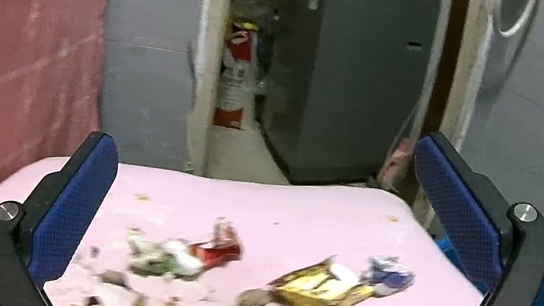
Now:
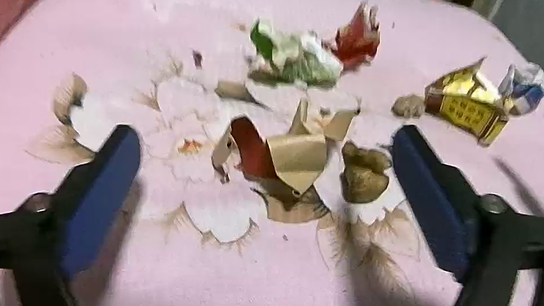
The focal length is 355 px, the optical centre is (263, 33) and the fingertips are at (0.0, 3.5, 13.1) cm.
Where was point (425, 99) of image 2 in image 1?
[269, 292]
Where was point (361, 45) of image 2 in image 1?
[223, 248]
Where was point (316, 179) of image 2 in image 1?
out of view
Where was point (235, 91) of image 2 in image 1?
[114, 277]
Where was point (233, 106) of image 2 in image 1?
[107, 288]
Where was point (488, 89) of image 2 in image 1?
[343, 279]
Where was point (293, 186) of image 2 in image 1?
out of view
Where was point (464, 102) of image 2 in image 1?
[301, 297]
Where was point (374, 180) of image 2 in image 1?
out of view
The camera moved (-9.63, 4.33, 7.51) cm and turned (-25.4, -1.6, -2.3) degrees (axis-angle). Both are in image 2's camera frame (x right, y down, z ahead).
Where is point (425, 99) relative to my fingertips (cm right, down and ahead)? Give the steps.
Same point in image 1: (269, 292)
Lens distortion: too large to triangulate
Depth by eye ~ 20.6 cm
Right of the camera ~ 10.3 cm
Down from the camera ~ 4.2 cm
Offset = (right, down, depth) - fingertips = (10.3, 4.2, 20.6) - (0.0, 3.5, 13.1) = (10.3, 0.7, 7.5) cm
Between the fingers? no
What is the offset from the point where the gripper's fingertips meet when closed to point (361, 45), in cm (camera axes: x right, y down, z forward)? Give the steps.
Same point in image 1: (223, 248)
Lens distortion: large, but it mostly cancels out here
With the camera's turn undone = (223, 248) rotated by (25.4, 1.6, 2.3) degrees = (234, 68)
Shift in x = 234 - 361 = -127 px
Pixels from centre = 234 - 263 = -29 px
Depth = (focal length * move right - pixels from centre * move ahead) / shift = (355 * (-9.63) - (-29) * 7.51) / (-127) = (-3418.65 - (-217.79)) / (-127) = -3200.86 / (-127) = 25.2 cm
Right of the camera ~ 7.2 cm
Down from the camera ~ 0.9 cm
Offset = (right, down, depth) - fingertips = (7.2, 0.9, 25.2) - (0.0, 3.5, 13.1) = (7.2, -2.6, 12.1) cm
Between the fingers? no
